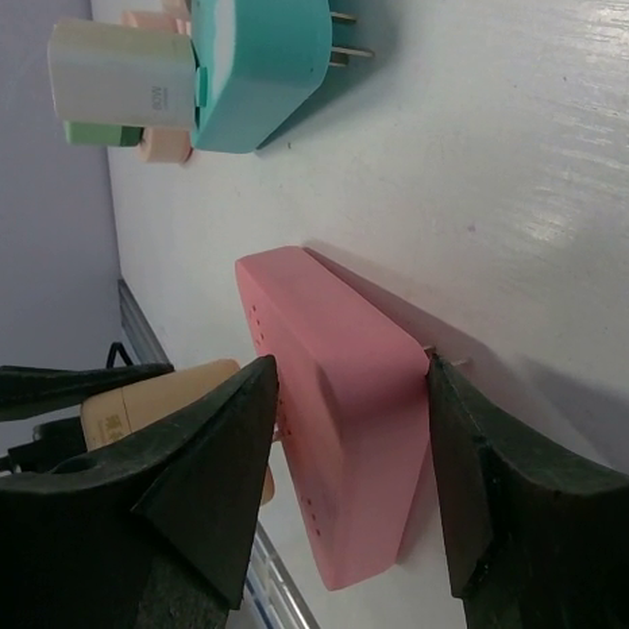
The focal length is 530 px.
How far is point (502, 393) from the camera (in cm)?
16.2
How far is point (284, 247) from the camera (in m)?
0.25
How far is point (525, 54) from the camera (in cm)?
13.3
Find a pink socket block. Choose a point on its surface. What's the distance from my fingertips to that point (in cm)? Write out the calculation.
Where the fingertips would meet: pixel (351, 368), depth ≈ 14.9 cm
Pink socket block: pixel (351, 369), depth ≈ 15.3 cm
Forward = object depth − fingertip depth = 15.3 − 14.9 = 0.4 cm
Right of the fingertips ≈ 0.0 cm
Down from the fingertips ≈ 0.1 cm
Total distance = √(forward² + right² + down²) = √(0.4² + 0.0² + 0.1²) = 0.4 cm
